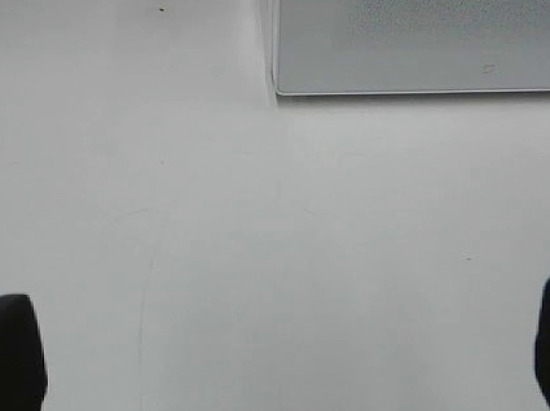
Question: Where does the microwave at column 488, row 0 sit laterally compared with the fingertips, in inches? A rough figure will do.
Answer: 6 in right

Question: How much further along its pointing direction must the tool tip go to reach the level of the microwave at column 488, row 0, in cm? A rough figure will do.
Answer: roughly 41 cm

